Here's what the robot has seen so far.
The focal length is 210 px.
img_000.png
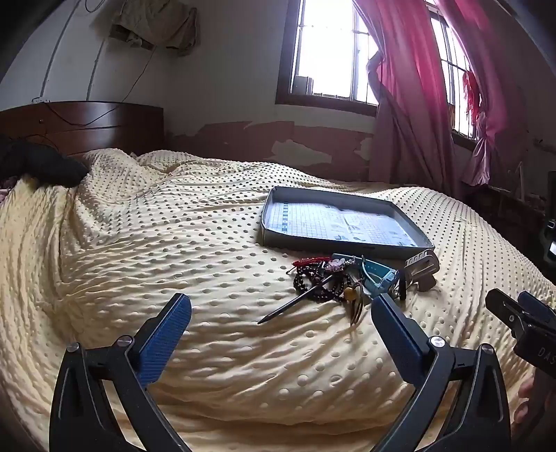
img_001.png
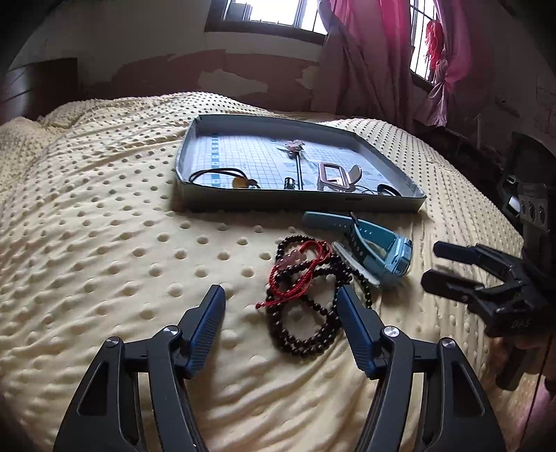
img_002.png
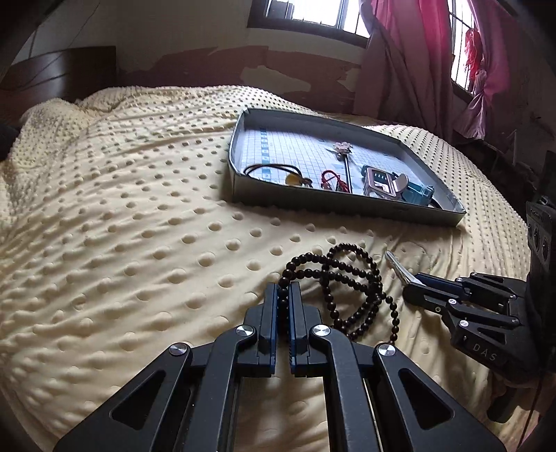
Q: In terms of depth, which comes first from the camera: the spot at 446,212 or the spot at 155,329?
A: the spot at 155,329
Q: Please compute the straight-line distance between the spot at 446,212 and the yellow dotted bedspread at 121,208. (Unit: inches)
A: 14.4 inches
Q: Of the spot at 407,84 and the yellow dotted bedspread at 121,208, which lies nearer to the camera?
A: the yellow dotted bedspread at 121,208
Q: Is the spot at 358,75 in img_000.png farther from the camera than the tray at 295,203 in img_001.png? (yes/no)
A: yes
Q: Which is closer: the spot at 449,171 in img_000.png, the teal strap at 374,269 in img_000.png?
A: the teal strap at 374,269 in img_000.png
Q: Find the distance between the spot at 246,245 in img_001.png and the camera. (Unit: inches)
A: 6.3 inches
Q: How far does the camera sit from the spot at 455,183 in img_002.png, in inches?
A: 13.9 inches
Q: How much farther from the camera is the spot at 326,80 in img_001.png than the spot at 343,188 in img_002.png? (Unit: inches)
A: 24.9 inches
